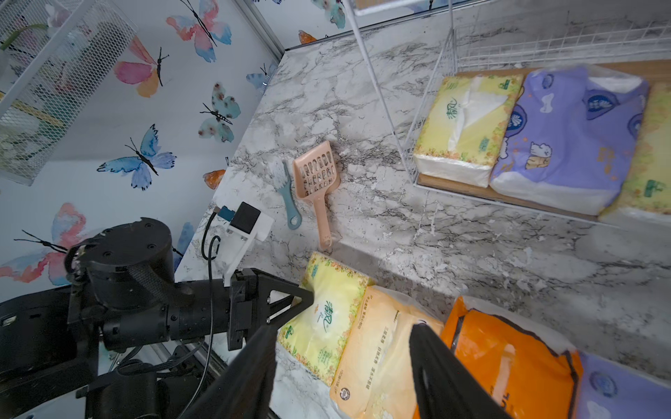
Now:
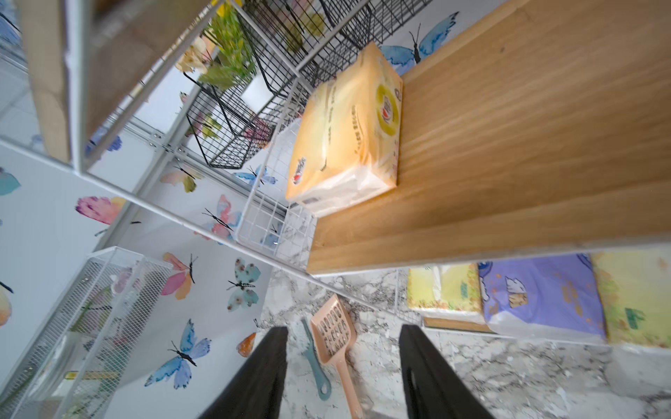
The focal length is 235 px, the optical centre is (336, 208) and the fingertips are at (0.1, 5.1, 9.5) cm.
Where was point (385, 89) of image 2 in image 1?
out of view
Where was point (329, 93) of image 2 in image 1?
out of view
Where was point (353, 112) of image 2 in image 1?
out of view
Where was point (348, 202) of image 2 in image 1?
out of view
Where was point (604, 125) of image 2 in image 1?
out of view
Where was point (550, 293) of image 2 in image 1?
[582, 154]
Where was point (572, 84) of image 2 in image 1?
out of view
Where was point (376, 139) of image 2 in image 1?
out of view
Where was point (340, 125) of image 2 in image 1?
out of view
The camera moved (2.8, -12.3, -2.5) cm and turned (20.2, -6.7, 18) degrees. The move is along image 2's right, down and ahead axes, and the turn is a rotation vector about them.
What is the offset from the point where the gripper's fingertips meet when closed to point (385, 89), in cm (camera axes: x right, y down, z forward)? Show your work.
Same point in image 1: out of view, so can't triangulate
Depth by eye ~ 20.0 cm
Right of the camera ~ 4.1 cm
Down from the camera ~ -9.4 cm
Offset = (right, down, depth) - fingertips = (4.1, -9.4, 20.0) - (0.1, 5.1, 9.5) = (4.0, -14.5, 10.5) cm
If I closed now, would that point be between the fingertips? no
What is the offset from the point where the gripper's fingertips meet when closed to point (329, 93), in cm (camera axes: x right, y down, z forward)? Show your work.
Same point in image 1: out of view, so can't triangulate
Depth by eye ~ 22.7 cm
Right of the camera ~ -0.7 cm
Down from the camera ~ -10.4 cm
Offset = (right, down, depth) - fingertips = (-0.7, -10.4, 22.7) - (0.1, 5.1, 9.5) = (-0.8, -15.5, 13.2) cm
If I closed now, would that point be between the fingertips? no
